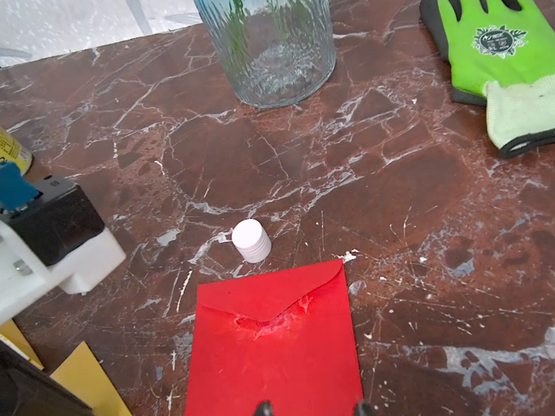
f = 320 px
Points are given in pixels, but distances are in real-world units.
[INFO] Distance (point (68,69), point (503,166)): 24.6 inches.
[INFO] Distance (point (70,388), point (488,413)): 10.5 inches.
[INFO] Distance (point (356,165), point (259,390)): 7.1 inches.
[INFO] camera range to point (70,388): 9.1 inches.
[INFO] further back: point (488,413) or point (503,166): Point (503,166).
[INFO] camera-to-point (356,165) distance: 10.8 inches.
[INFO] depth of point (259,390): 7.5 inches.
